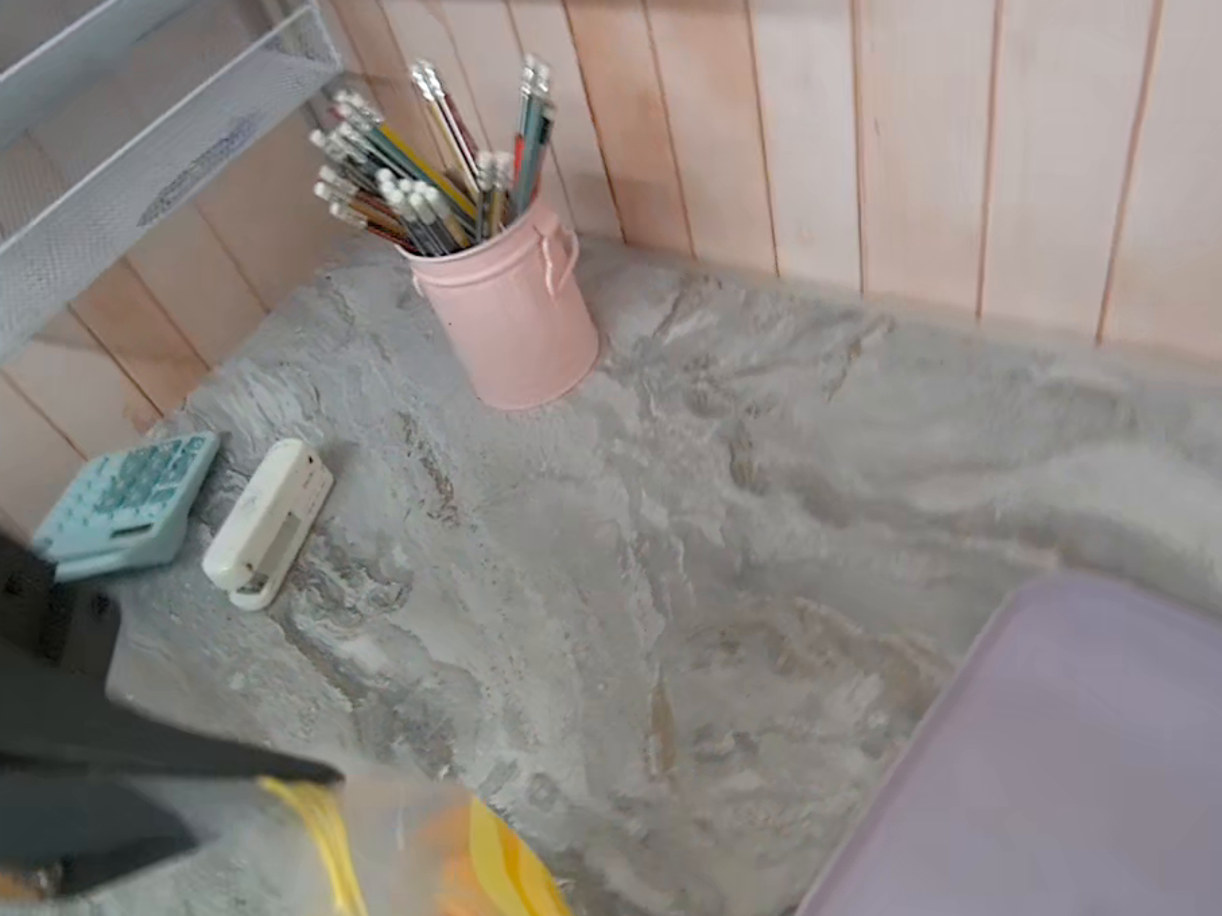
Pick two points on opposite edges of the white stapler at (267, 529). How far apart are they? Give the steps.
Actual size ≈ 10.4 cm
Edges: (228, 594), (316, 451)
Apparent size = √((316 − 228)² + (594 − 451)²) = 168 px
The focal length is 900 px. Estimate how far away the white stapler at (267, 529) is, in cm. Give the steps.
Distance = focal length × actual size / apparent size = 900 × 10.4 / 168 = 55.7 cm
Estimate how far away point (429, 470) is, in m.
0.59
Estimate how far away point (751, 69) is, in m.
0.53
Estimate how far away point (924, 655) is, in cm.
42.2
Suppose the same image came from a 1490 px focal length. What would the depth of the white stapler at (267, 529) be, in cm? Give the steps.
Distance = focal length × actual size / apparent size = 1490 × 10.4 / 168 = 92.2 cm
